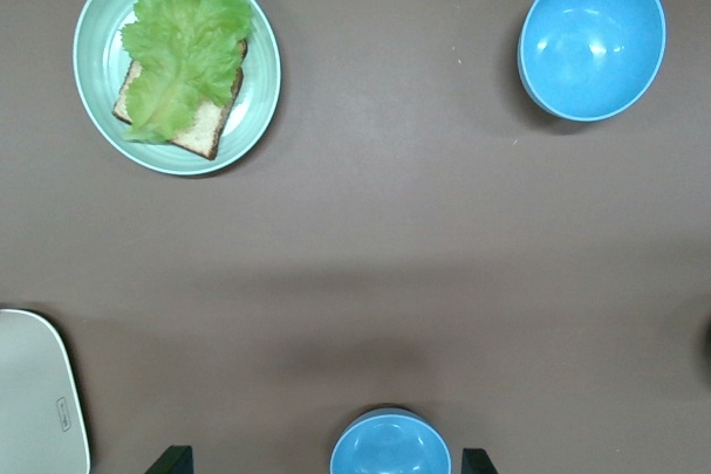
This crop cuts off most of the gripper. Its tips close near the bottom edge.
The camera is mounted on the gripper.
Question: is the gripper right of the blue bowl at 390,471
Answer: No

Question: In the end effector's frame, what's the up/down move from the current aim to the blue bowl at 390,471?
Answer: Down: 19.5 centimetres

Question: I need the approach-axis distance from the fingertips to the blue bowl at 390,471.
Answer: About 36.8 centimetres

